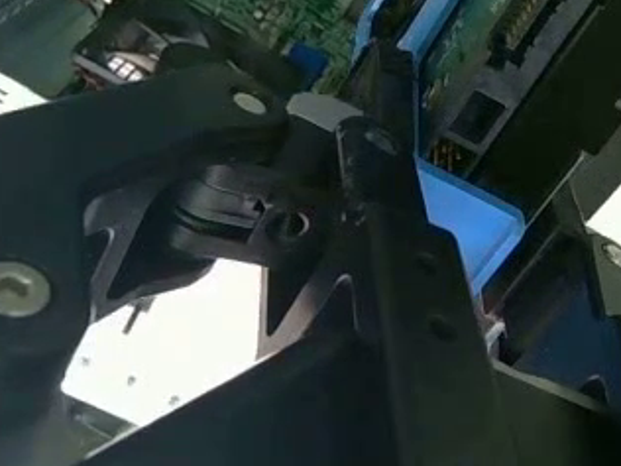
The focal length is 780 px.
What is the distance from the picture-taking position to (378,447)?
0.070m

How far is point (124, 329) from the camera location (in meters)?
0.646

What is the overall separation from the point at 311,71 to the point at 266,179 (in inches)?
14.04

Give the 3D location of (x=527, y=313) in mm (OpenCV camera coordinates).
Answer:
(35, 13, 125)

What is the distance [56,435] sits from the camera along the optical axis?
0.235ft

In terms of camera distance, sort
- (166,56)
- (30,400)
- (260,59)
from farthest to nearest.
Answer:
(260,59), (166,56), (30,400)

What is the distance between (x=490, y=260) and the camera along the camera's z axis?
0.123 meters

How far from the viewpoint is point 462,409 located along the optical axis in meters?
0.072

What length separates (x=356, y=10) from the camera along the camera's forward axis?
17.37 inches

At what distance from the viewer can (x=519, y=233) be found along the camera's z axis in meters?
0.122

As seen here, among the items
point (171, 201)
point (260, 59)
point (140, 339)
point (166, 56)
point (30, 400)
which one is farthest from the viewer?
point (140, 339)

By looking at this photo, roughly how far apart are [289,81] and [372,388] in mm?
346

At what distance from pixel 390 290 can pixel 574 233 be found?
2.16 inches

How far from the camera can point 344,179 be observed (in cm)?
11.0

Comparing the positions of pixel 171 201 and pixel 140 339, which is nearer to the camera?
pixel 171 201

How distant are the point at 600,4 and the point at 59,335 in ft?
0.286

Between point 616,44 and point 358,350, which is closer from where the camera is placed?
point 358,350

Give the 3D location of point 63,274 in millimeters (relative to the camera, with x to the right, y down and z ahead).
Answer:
(-22, 4, 73)

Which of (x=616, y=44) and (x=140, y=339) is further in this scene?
(x=140, y=339)

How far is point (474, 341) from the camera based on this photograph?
0.264ft

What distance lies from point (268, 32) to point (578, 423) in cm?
40.6

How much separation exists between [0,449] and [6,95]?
0.295m

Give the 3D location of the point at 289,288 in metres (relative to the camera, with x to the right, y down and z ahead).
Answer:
(-0.003, 0.008, 0.112)
